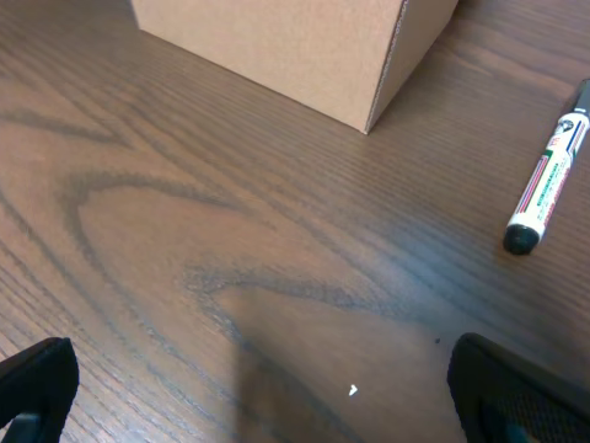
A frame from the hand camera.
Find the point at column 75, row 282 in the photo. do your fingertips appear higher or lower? lower
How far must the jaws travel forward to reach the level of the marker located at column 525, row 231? 101 mm
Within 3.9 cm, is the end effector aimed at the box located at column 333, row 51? no
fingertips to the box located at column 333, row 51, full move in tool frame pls right by 38 mm, up by 65 mm, forward by 155 mm
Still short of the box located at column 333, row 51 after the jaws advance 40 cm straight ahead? no
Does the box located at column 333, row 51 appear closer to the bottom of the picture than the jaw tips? no
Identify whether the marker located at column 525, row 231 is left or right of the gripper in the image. right
